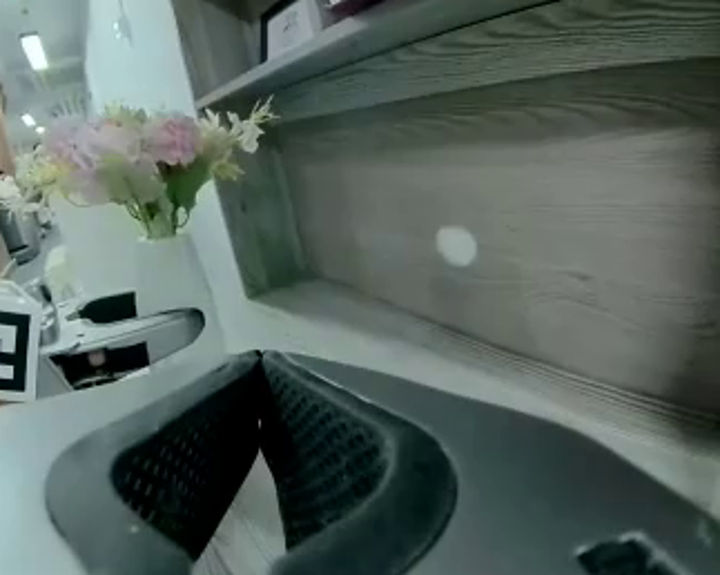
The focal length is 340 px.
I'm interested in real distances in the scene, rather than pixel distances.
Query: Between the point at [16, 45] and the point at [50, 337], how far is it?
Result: 403.4 centimeters
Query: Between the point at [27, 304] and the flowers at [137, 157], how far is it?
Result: 11.5 centimeters
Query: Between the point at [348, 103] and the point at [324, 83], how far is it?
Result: 4.6 centimeters
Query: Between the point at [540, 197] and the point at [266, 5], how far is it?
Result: 44.1 centimeters
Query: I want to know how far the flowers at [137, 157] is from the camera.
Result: 16.8 centimeters
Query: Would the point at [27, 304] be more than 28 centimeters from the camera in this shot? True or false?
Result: False
